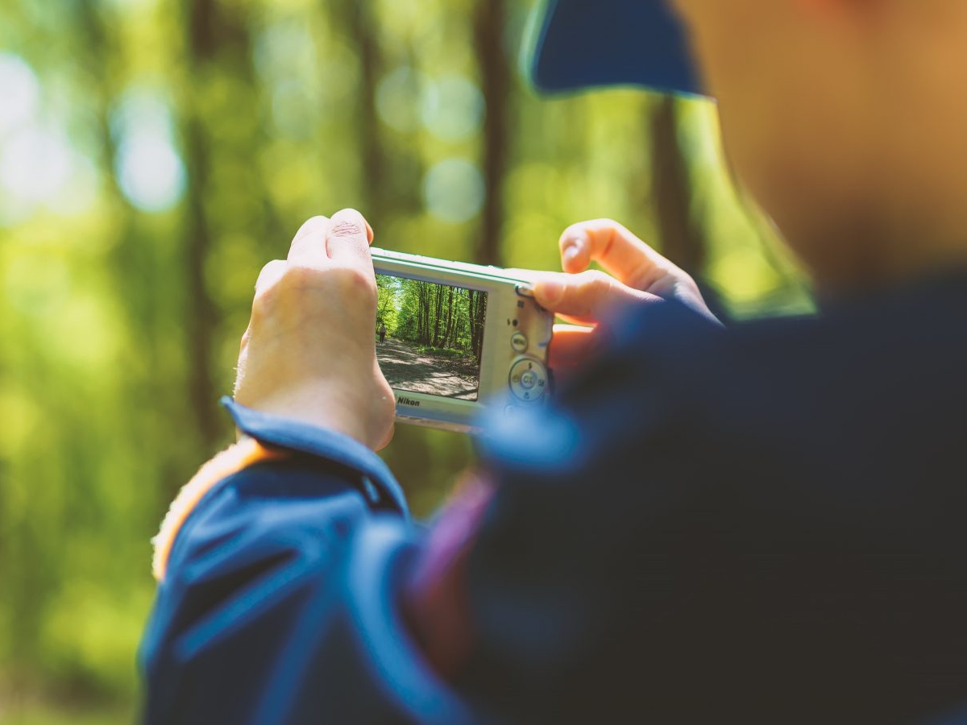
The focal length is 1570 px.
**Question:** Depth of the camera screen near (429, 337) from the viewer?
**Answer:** Approx. 22.2 inches

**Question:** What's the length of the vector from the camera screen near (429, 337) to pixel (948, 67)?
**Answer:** Approx. 10.1 inches

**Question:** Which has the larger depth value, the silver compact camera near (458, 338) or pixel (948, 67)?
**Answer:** The silver compact camera near (458, 338)

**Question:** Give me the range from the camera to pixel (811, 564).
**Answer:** Approx. 11.9 inches

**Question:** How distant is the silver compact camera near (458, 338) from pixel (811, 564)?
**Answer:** Approx. 10.5 inches

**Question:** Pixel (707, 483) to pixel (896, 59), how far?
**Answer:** Approx. 4.3 inches

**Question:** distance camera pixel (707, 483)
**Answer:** Approx. 12.0 inches

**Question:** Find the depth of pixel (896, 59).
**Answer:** Approx. 13.5 inches

